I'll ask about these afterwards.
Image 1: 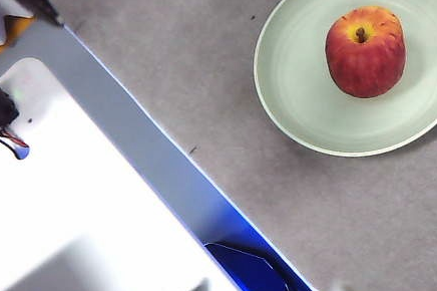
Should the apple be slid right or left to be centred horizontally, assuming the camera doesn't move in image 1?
left
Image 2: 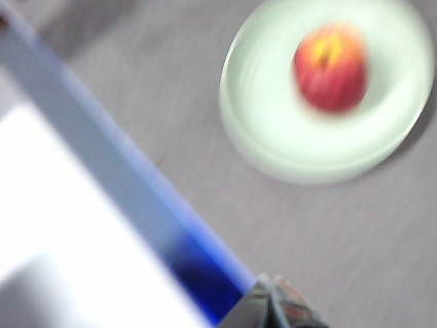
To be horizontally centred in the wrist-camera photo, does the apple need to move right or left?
left
